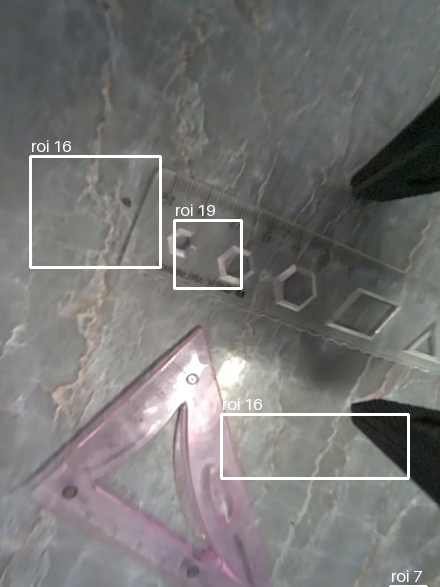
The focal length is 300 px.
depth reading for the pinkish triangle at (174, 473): 96mm
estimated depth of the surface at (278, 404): 103mm
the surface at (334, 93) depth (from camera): 101mm
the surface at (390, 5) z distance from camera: 103mm
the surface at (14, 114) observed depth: 78mm
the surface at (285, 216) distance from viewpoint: 99mm
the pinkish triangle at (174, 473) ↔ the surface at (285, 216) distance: 92mm
